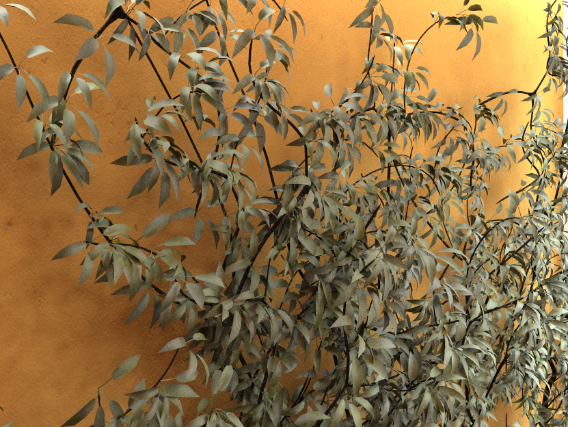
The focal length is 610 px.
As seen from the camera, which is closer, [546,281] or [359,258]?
[359,258]

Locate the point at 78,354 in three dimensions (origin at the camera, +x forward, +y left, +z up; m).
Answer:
(1.48, 0.51, -0.35)

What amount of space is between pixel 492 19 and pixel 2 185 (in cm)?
156

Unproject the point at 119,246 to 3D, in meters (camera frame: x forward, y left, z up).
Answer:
(1.35, 0.37, -0.07)

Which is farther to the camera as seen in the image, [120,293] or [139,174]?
[139,174]

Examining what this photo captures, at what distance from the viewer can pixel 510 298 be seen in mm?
2432

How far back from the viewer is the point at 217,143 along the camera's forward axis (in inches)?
56.4

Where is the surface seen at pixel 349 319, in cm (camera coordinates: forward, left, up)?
(135, -15, -24)

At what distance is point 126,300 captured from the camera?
1.56 m

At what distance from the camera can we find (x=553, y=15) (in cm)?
302

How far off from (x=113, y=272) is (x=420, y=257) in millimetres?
1051

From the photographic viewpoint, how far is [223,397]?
1.75 meters

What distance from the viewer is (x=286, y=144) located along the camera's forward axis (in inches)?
75.3

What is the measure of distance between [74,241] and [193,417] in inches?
23.9

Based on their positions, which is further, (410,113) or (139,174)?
(410,113)

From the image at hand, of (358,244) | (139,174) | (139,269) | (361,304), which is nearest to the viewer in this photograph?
(139,269)

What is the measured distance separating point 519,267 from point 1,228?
1.59 m

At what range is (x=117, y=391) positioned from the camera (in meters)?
1.54

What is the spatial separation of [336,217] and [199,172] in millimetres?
486

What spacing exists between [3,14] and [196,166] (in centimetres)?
47

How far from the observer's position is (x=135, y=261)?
124cm

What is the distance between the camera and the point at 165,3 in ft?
5.38

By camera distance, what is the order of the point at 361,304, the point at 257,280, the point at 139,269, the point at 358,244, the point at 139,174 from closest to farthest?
the point at 139,269, the point at 361,304, the point at 257,280, the point at 139,174, the point at 358,244
